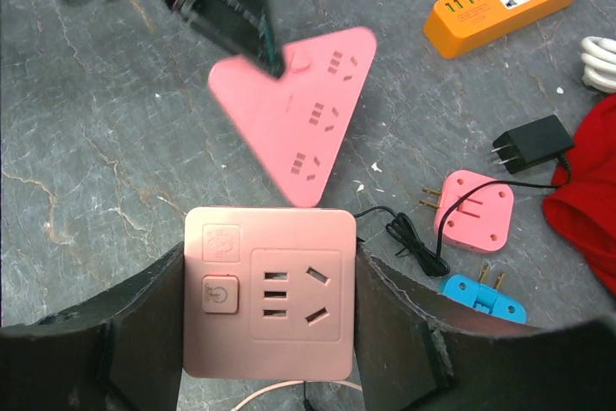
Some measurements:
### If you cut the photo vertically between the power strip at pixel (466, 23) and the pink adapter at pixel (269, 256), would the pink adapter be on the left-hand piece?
yes

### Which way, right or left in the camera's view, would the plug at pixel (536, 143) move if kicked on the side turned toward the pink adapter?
right

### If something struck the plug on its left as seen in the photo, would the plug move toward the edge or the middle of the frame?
the edge

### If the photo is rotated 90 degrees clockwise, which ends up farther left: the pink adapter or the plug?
the pink adapter

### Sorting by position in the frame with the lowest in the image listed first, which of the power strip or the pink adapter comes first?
the pink adapter

